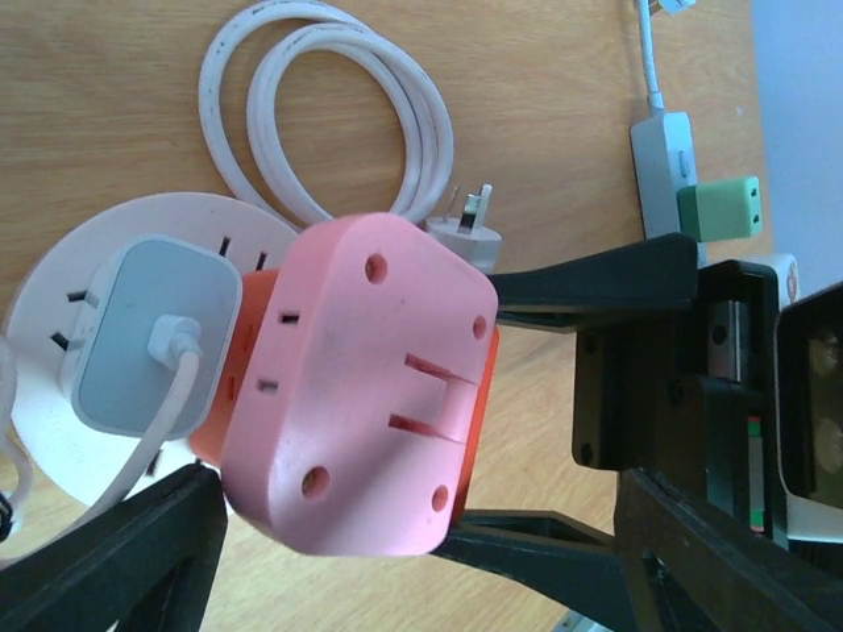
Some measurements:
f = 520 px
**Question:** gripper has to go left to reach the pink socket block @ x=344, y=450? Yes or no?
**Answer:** Yes

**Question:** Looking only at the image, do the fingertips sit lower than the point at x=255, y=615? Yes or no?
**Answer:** No

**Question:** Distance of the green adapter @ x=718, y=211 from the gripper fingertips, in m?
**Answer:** 0.345

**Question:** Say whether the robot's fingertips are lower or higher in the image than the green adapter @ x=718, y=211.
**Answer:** Lower

